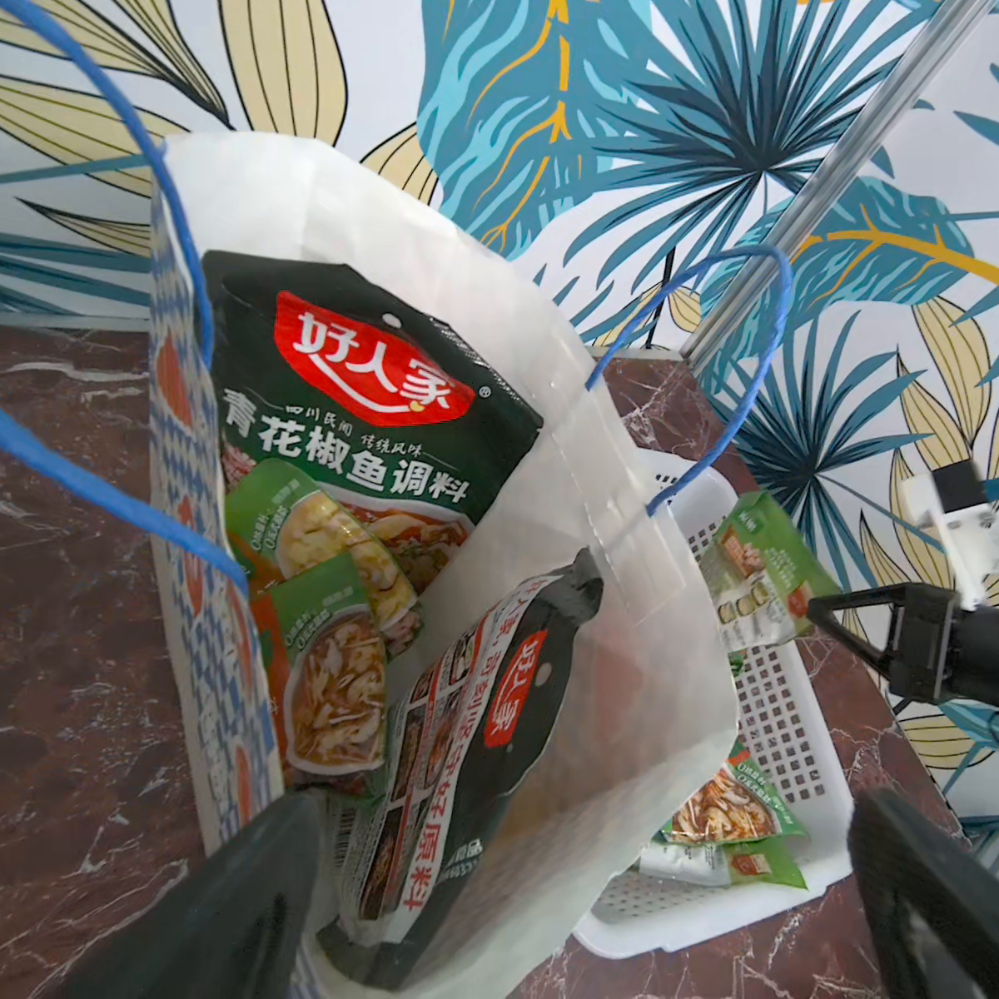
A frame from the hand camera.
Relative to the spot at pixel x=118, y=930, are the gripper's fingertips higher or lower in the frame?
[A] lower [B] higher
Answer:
[B] higher
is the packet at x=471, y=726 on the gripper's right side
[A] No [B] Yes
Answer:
[A] No
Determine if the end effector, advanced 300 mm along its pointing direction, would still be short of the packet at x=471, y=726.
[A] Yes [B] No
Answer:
[B] No
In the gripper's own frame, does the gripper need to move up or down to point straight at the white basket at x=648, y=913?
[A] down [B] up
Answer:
[A] down
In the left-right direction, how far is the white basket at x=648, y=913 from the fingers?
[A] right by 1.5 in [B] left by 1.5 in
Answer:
[A] right by 1.5 in
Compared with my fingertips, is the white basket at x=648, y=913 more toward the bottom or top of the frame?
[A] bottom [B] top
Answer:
[A] bottom
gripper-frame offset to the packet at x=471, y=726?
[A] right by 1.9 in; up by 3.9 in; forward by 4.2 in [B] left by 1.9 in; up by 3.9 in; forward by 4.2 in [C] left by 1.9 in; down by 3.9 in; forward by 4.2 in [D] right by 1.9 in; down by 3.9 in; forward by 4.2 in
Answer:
[C] left by 1.9 in; down by 3.9 in; forward by 4.2 in
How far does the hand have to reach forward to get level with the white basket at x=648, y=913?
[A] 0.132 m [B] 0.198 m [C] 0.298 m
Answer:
[A] 0.132 m
